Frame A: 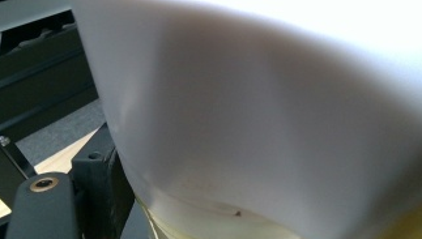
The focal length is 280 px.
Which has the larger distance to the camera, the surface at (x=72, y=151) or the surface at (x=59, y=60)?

the surface at (x=72, y=151)

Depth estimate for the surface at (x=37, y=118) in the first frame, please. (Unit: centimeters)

~21.0 cm

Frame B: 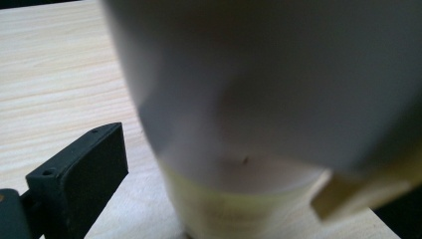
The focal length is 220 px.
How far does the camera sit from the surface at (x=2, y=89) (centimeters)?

~21.3 cm

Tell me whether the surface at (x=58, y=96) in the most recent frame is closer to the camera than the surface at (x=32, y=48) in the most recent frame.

yes

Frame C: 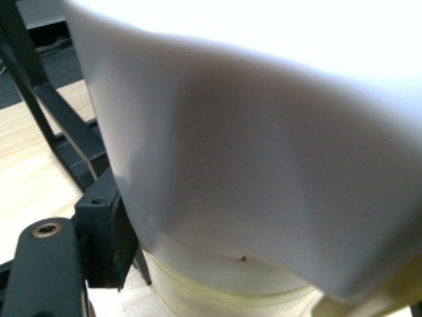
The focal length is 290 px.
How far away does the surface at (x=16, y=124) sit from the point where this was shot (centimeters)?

~35.5 cm

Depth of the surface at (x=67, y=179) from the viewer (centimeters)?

~28.9 cm

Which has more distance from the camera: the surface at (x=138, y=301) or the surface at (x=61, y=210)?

the surface at (x=61, y=210)

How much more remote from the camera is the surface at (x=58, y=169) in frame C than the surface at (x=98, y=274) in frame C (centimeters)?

~21.5 cm

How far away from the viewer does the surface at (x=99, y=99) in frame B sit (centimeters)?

~20.3 cm

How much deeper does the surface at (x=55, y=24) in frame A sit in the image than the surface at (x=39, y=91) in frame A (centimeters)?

~177.9 cm

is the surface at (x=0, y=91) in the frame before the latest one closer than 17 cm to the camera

no

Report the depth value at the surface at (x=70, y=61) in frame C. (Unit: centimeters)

~183.3 cm

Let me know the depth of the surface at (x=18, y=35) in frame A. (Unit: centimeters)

~181.1 cm

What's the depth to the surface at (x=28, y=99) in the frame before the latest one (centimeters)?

~20.2 cm

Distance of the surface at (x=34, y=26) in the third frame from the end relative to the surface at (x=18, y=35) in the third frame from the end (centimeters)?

~12.5 cm

